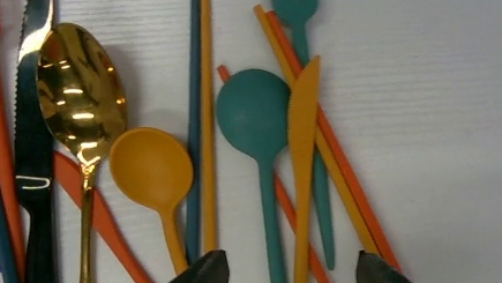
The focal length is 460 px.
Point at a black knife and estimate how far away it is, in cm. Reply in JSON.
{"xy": [34, 139], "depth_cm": 22.7}
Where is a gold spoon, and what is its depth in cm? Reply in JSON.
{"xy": [80, 87], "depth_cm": 20.3}
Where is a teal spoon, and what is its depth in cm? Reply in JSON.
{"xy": [254, 98], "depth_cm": 22.5}
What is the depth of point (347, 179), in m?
0.237
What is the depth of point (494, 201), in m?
0.251
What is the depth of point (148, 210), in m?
0.241
